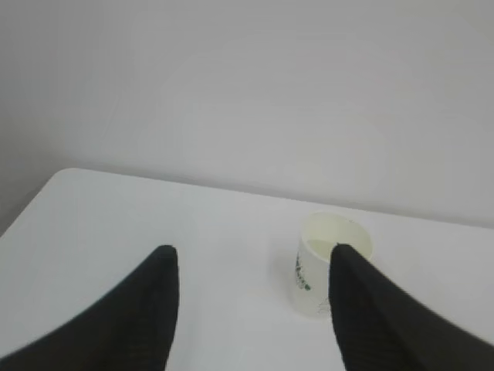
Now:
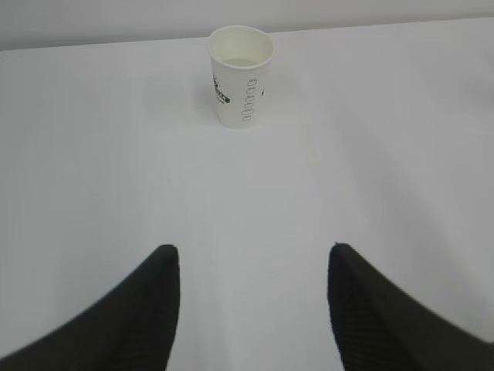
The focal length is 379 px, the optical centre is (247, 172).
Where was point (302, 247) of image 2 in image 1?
out of view
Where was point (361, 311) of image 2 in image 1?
on the gripper
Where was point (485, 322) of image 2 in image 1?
out of view
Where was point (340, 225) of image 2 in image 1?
out of view
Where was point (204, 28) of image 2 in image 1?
[292, 189]
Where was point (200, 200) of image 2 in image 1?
out of view
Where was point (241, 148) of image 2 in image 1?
[310, 348]
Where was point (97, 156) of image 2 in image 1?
hidden
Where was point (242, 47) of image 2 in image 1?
[335, 232]
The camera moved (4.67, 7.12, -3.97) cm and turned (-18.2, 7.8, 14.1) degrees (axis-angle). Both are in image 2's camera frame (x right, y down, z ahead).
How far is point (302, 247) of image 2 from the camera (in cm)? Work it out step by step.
In image 1: out of view, so can't triangulate
Estimated depth ≈ 42.4 cm
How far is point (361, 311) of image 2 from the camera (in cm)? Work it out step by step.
In image 1: it moves with the camera, so can't triangulate
Estimated depth ≈ 8.9 cm
